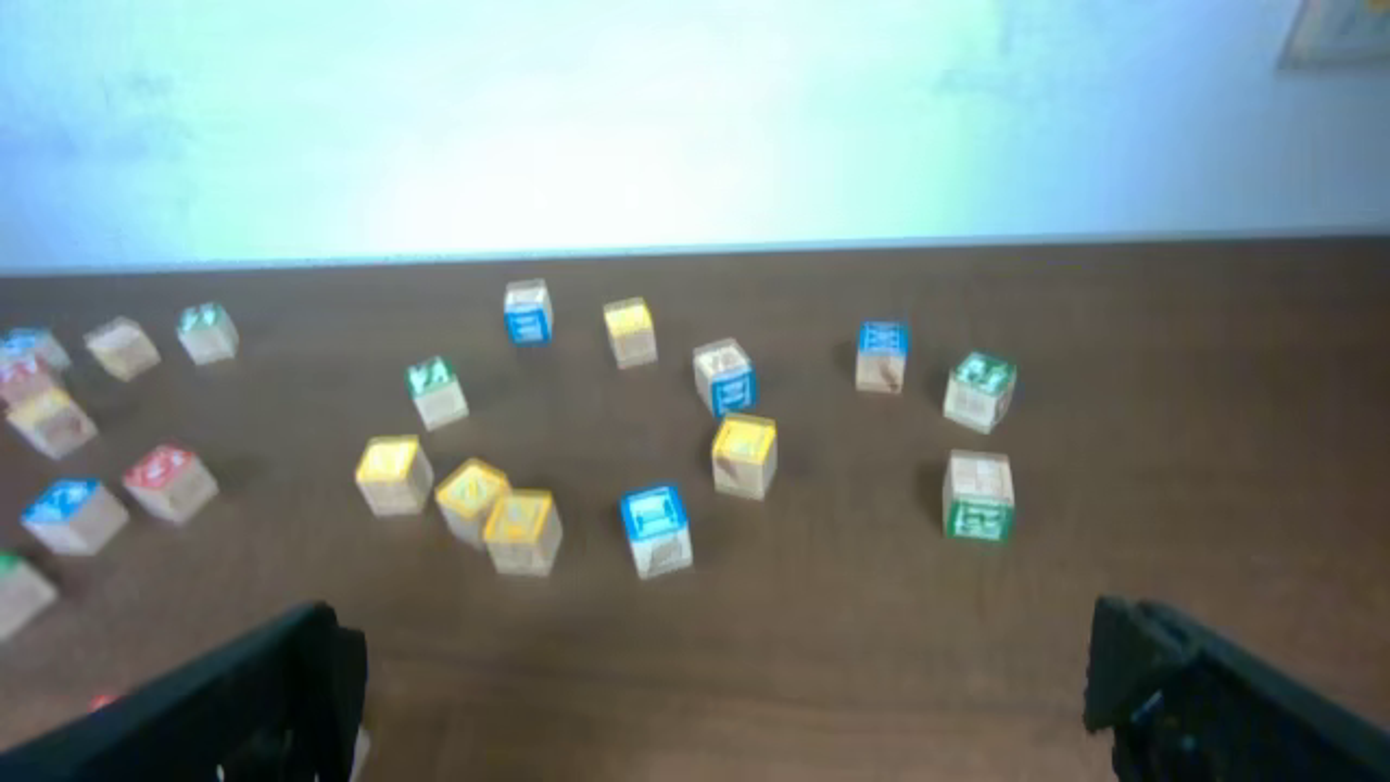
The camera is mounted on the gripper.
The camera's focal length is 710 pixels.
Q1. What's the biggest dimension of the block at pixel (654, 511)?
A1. 4.3 cm

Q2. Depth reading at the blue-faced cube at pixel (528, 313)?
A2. 53.6 cm

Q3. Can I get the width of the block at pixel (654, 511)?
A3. 3.1 cm

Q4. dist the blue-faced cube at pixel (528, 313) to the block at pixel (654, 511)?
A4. 23.3 cm

